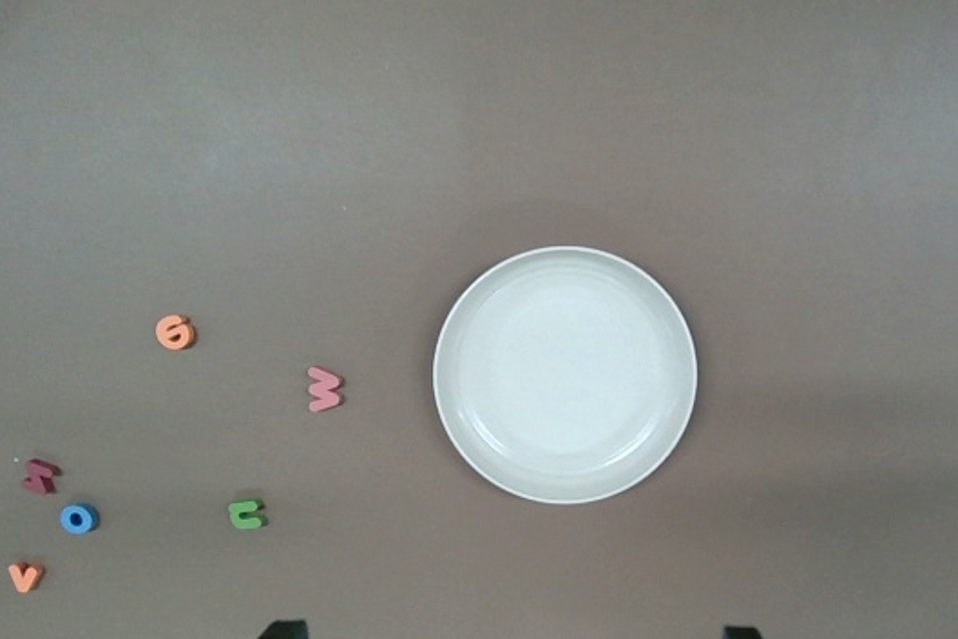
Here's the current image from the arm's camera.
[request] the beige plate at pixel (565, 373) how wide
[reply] about 20.1 cm
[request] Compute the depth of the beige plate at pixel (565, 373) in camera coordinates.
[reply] about 55.0 cm
